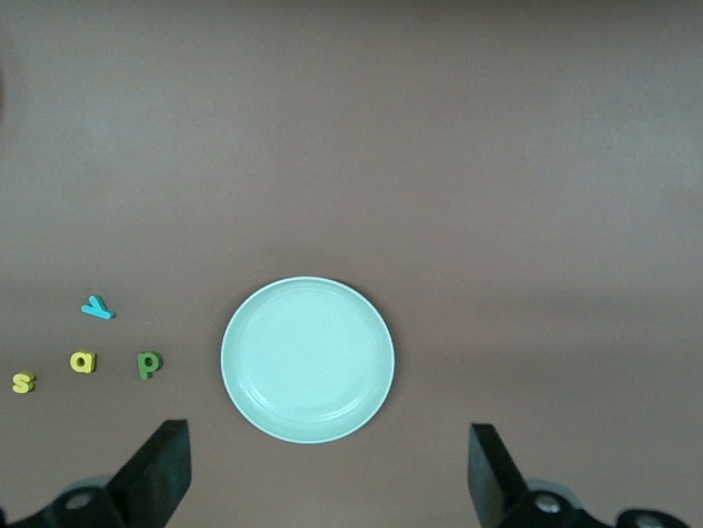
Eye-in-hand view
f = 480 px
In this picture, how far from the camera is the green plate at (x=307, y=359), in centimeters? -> roughly 56.5 centimeters
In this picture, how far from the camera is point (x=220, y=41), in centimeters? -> roughly 52.5 centimeters
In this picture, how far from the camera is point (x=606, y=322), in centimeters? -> roughly 55.3 centimeters
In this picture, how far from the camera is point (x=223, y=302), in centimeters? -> roughly 56.5 centimeters
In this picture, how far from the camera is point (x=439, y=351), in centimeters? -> roughly 56.4 centimeters
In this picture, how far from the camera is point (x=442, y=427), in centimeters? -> roughly 57.7 centimeters
